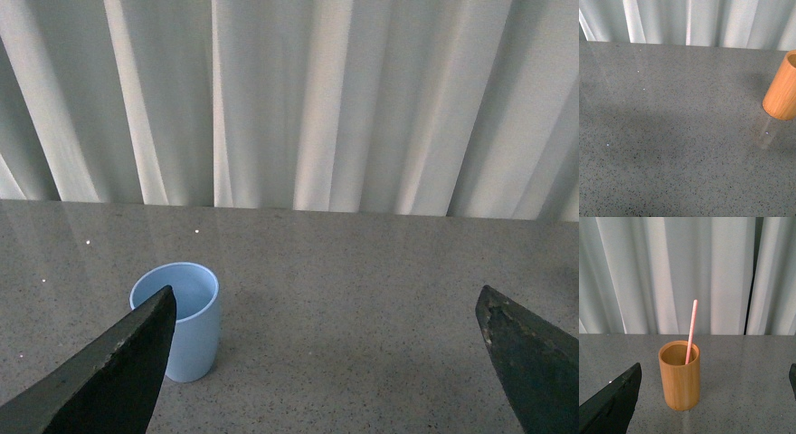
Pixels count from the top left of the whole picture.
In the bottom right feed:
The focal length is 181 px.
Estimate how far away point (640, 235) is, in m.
0.518
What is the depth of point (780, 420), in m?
0.363
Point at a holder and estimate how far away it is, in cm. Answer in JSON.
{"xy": [679, 376], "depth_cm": 32.9}
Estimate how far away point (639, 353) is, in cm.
56.1
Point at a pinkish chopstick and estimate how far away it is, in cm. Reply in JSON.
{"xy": [692, 329], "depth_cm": 36.8}
